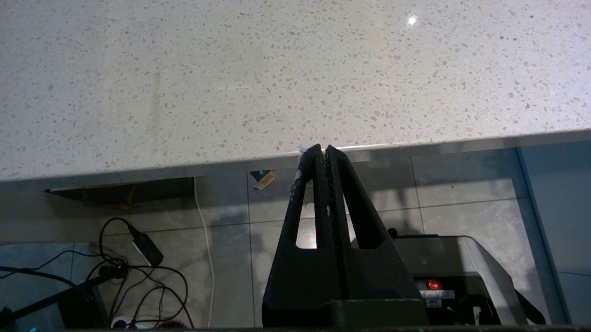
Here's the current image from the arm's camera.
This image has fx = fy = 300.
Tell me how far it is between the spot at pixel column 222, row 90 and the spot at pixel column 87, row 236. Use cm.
The Euclidean distance from the spot at pixel column 222, row 90 to the spot at pixel column 87, row 236 measures 104.3 cm.

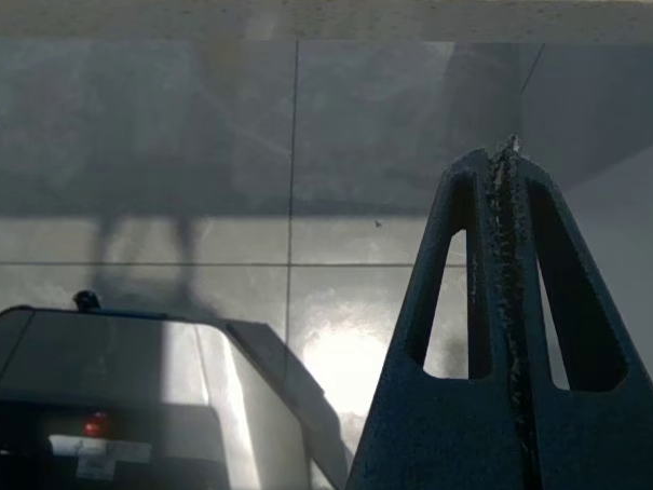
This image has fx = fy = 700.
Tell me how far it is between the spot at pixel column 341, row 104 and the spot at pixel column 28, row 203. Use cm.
The Euclidean distance from the spot at pixel column 341, row 104 to the spot at pixel column 28, row 203 measures 49.4 cm.

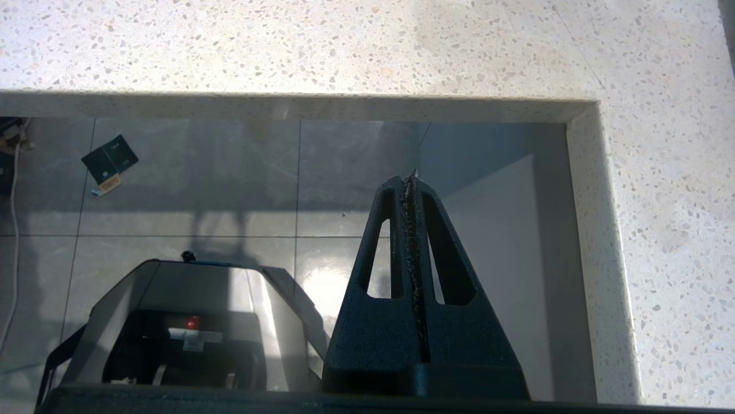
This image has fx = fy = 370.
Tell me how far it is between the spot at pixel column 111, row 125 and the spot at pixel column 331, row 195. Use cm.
The Euclidean distance from the spot at pixel column 111, row 125 to the spot at pixel column 331, row 195 measures 68.7 cm.

